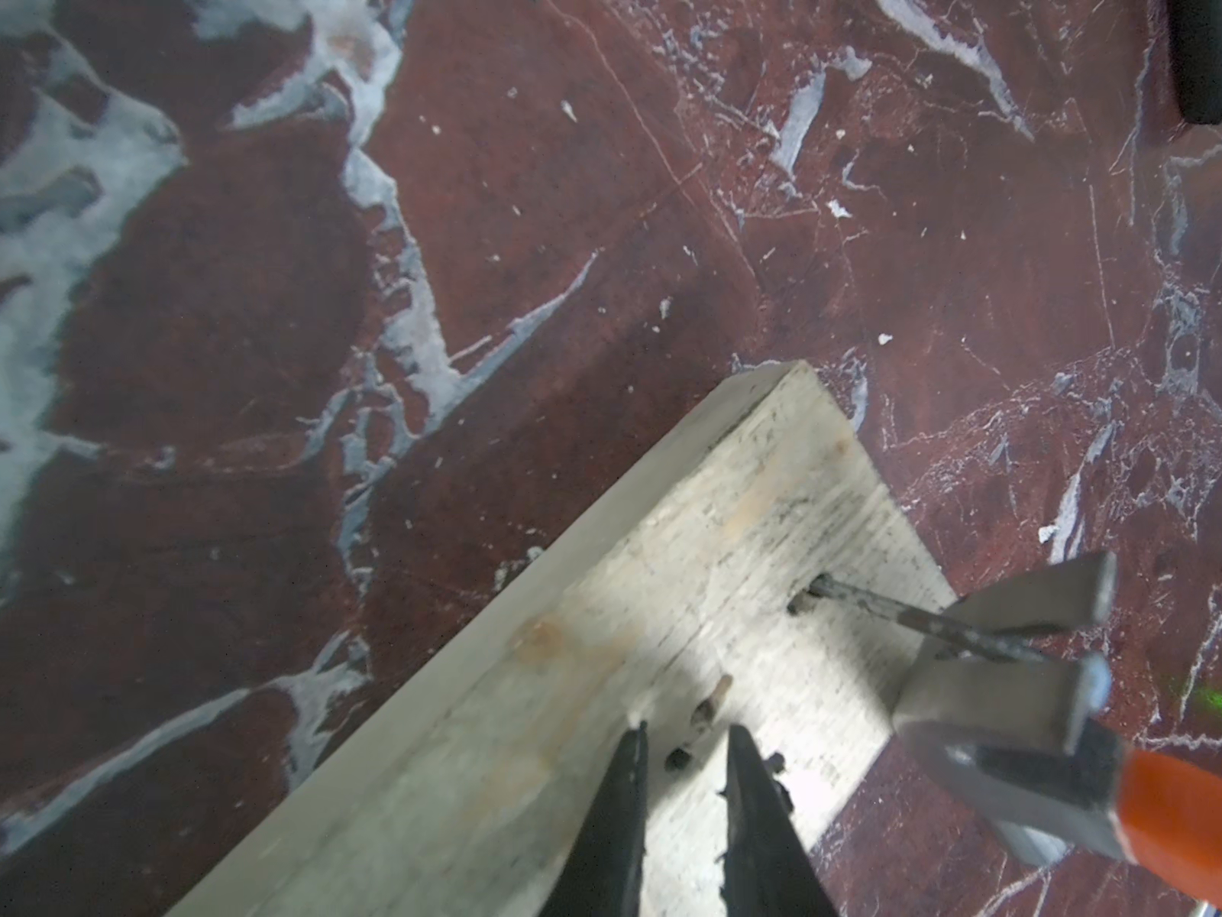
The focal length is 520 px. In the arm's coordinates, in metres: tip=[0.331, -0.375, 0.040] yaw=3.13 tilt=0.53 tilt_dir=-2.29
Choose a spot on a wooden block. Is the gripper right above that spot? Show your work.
Wooden block: pixel (585, 674)
Going straight down, the gripper lands at: (671, 728)
Offset right in the image ≈ -0.017 m
Offset up in the image ≈ 0.013 m
Image right, in the arm's axes = (cos(yaw), sin(yaw)) = (cos(3.13), sin(3.13)) = (-1.000, 0.012)
Image up, in the arm's axes = (-sin(yaw), cos(yaw)) = (-0.012, -1.000)
Move = offset right × image right + offset up × image up = -0.017 × (-1.000, 0.012) + 0.013 × (-0.012, -1.000) = (0.017, -0.013) m
New position = tip + move = (0.331, -0.375) + (0.017, -0.013) = (0.348, -0.388) m
Distance to move = √(0.017² + (-0.013)²) = 0.021 m
Lined up (within 0.02 m)? 0.021 ≥ 0.02, so no
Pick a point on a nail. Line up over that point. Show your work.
Nail: pixel (878, 610)
Going straight down, the gripper lands at: (671, 728)
Offset right in the image ≈ 0.042 m
Offset up in the image ≈ 0.019 m
Image right, in the arm's axes = (cos(yaw), sin(yaw)) = (cos(3.13), sin(3.13)) = (-1.000, 0.012)
Image up, in the arm's axes = (-sin(yaw), cos(yaw)) = (-0.012, -1.000)
Move = offset right × image right + offset up × image up = 0.042 × (-1.000, 0.012) + 0.019 × (-0.012, -1.000) = (-0.042, -0.018) m
New position = tip + move = (0.331, -0.375) + (-0.042, -0.018) = (0.289, -0.393) m
Distance to move = √((-0.042)² + (-0.018)²) = 0.046 m
Lined up to begin with (within 0.02 m)? 0.046 ≥ 0.02, so no
